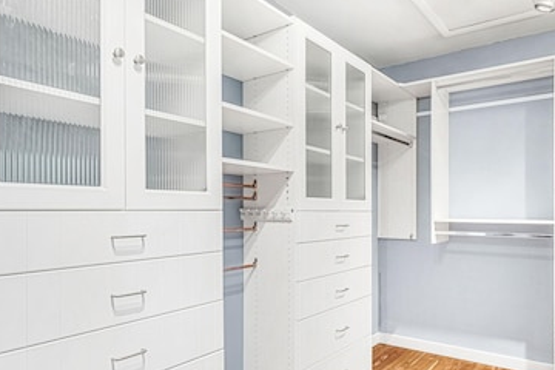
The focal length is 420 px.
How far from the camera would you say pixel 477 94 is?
3.37 meters

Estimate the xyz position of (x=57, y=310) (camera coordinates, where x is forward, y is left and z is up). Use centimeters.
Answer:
(134, 65, -39)

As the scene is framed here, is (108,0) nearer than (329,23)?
Yes

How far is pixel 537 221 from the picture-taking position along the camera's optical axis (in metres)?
2.84

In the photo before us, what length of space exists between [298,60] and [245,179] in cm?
74

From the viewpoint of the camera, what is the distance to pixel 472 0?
2663 millimetres

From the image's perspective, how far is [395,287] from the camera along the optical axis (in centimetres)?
377

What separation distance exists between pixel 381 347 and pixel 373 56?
2622 millimetres

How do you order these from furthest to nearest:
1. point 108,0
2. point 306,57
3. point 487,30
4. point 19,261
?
point 487,30, point 306,57, point 108,0, point 19,261

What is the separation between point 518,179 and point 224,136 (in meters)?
2.30

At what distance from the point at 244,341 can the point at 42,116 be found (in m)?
1.66

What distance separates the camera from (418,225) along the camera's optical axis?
3684 mm

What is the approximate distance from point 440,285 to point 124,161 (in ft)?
9.57

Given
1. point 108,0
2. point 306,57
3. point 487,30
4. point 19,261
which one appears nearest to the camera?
point 19,261

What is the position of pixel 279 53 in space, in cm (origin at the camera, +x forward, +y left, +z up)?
(237, -3, 70)

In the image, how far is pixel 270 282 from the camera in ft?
7.78

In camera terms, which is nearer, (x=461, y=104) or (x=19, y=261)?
(x=19, y=261)

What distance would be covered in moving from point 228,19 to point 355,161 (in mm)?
1154

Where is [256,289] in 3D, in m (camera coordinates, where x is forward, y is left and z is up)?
(2.44, 0.11, -0.61)

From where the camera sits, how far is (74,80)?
147 cm

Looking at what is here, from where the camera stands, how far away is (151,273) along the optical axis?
1578mm

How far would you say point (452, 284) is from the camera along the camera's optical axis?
3.42m

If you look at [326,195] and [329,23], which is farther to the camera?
[329,23]
